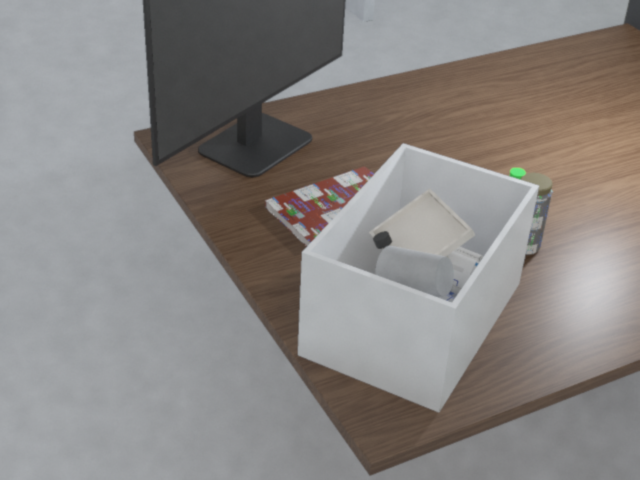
The monitor at (233, 74) is farther from the camera than the tray at (426, 226) by 35 centimetres.
The straight-line distance between the tray at (426, 226) and the cup at (416, 270) is 19 centimetres.
Between the surface at (412, 135) and the monitor at (233, 74), the distance is 46 centimetres.
The surface at (506, 270) lies at a distance from the surface at (336, 204) of about 43 centimetres.
Relative to the camera, the surface at (239, 29) sits at a depth of 209 centimetres.
From the surface at (397, 185) to the surface at (382, 235) it is 20 centimetres.
Between the surface at (354, 326) and the surface at (397, 185), the one more in the foreground is the surface at (354, 326).
